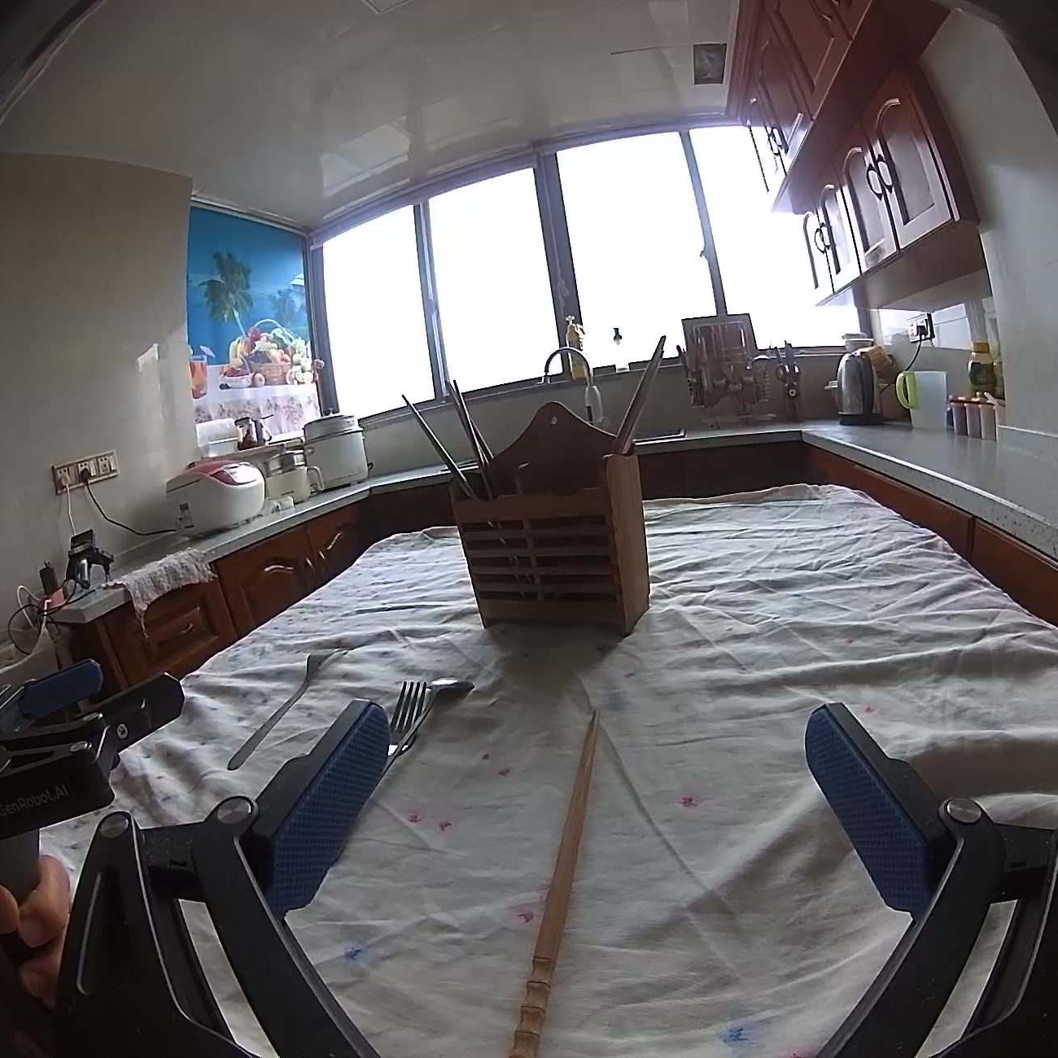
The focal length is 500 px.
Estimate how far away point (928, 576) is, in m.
0.377
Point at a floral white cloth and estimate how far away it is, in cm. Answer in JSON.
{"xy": [828, 636], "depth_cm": 32.7}
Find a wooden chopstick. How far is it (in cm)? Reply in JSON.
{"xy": [564, 872], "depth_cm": 17.8}
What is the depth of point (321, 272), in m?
2.107
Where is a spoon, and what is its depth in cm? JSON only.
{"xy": [450, 688], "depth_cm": 33.0}
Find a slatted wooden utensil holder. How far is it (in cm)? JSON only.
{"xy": [556, 554], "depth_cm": 39.6}
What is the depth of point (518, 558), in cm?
41.3
